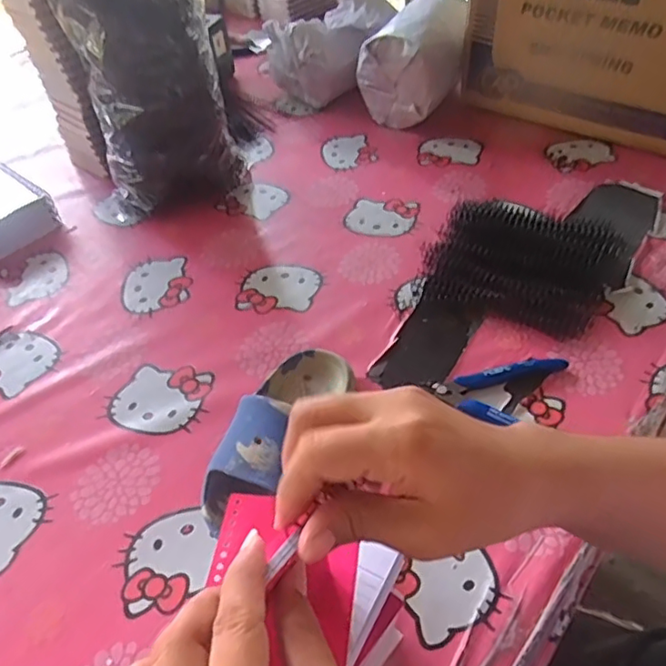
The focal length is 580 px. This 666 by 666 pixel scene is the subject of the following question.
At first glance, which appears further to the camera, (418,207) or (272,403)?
(418,207)

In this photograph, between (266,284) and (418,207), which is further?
(418,207)

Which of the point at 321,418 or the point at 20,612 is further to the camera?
the point at 20,612

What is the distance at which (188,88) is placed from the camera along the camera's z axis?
24.14 inches

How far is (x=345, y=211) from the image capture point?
68.5cm

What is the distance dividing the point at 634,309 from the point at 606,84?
0.327 metres

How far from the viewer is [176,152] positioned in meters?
0.665

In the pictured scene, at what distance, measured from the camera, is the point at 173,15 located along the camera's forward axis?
22.98 inches

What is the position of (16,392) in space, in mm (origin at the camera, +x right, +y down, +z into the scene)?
(-282, 53, 530)

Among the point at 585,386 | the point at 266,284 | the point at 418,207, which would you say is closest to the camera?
the point at 585,386

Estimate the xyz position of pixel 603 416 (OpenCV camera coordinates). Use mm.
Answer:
(217, 67, 463)

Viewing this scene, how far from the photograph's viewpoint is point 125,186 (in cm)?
67.6

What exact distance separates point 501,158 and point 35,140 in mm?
667

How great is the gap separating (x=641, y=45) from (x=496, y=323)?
0.382 metres

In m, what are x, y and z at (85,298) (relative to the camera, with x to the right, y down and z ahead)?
(-0.254, -0.035, 0.609)

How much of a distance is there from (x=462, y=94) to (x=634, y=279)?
1.373ft

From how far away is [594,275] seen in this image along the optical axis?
1.810 ft

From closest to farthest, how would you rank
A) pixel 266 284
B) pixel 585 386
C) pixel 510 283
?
1. pixel 585 386
2. pixel 510 283
3. pixel 266 284

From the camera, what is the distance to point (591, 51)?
0.678 m

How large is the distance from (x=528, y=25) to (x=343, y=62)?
0.249 meters

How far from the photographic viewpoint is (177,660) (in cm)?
20.7

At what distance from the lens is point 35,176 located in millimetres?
789

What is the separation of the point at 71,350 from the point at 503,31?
0.632 metres
